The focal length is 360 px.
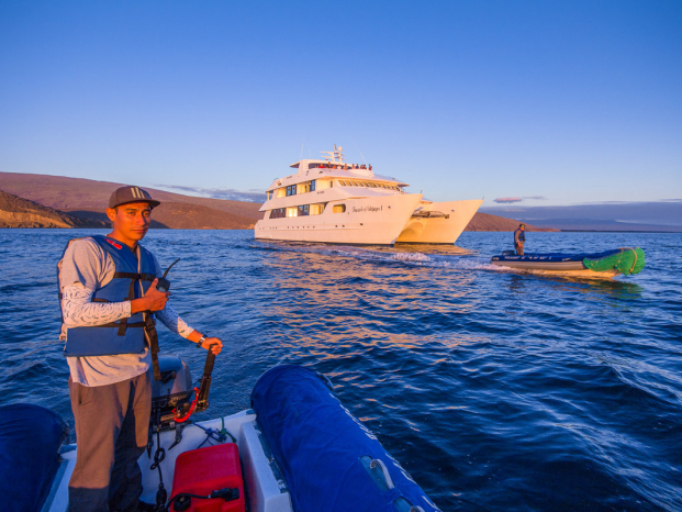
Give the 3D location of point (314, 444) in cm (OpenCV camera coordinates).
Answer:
(-15, 109, 206)

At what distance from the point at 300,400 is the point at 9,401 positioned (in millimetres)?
4027

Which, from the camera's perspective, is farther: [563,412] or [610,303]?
[610,303]

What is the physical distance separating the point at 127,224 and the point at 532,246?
4562 cm

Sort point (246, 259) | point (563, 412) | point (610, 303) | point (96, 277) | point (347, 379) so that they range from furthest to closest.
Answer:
point (246, 259)
point (610, 303)
point (347, 379)
point (563, 412)
point (96, 277)

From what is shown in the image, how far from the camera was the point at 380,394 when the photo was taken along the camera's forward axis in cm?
441

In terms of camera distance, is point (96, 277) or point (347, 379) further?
point (347, 379)

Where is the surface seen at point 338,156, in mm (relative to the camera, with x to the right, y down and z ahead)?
(-198, -9120, 32592)

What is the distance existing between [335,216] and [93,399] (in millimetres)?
24233

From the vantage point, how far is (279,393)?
262 centimetres

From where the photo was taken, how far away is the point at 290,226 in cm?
3144

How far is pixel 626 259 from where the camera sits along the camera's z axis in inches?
502

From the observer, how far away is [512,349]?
20.0 ft

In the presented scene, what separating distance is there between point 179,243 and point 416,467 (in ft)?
129

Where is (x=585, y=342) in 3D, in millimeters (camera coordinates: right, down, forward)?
(4503, 1584, 6528)

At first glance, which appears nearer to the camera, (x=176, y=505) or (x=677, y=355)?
(x=176, y=505)

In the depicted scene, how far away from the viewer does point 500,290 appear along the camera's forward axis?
1173 centimetres

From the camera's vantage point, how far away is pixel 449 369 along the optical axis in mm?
5216

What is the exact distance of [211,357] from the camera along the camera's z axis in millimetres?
2195

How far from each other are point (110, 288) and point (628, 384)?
5878 mm

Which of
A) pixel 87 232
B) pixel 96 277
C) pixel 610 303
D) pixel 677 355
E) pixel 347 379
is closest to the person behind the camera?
pixel 96 277

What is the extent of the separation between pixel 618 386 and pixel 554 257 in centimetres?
1108

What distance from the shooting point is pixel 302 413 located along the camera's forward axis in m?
2.33
